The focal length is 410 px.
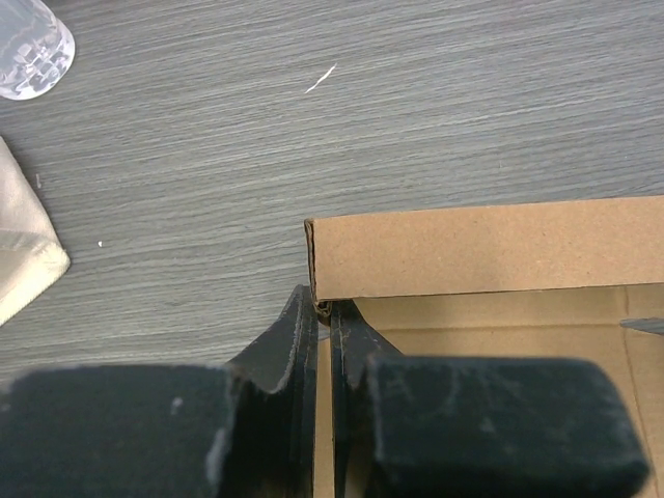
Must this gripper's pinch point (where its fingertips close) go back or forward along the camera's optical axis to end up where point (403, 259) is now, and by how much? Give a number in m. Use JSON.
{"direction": "back", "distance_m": 0.040}

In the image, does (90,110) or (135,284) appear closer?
(135,284)

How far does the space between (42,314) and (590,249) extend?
0.258 m

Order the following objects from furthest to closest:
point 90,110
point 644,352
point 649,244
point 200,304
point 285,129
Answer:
1. point 90,110
2. point 285,129
3. point 200,304
4. point 644,352
5. point 649,244

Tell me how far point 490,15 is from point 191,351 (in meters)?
0.247

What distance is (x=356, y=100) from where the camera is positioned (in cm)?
22.9

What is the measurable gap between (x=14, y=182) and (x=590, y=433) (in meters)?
0.285

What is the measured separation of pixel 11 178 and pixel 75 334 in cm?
9.6

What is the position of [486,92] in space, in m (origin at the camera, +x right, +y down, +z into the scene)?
(0.082, -0.085, 0.218)

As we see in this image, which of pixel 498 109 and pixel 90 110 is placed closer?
pixel 498 109

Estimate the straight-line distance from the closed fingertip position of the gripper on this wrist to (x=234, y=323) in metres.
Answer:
0.073

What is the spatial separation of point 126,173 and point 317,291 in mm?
186

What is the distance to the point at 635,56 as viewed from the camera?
0.689 feet

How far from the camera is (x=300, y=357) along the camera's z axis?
86mm

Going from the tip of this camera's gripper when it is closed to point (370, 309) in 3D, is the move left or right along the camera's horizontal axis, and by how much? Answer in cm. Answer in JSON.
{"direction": "right", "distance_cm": 2.1}

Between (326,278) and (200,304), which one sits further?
(200,304)

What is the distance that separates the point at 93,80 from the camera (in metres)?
0.265

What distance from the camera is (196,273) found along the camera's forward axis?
0.703 ft

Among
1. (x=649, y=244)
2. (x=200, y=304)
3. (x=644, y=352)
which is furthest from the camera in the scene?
(x=200, y=304)

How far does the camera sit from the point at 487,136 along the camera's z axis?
210 millimetres

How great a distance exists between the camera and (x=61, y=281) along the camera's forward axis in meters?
0.226

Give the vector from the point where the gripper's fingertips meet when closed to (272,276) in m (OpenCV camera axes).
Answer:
(-0.027, -0.005, 0.058)

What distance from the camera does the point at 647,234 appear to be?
0.350 feet

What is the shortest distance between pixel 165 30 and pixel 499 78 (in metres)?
0.214

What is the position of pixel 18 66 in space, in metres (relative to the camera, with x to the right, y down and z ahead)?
(-0.199, -0.116, 0.254)

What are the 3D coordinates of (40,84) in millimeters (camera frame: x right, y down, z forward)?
(-193, -110, 266)

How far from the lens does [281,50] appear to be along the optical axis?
24.8 centimetres
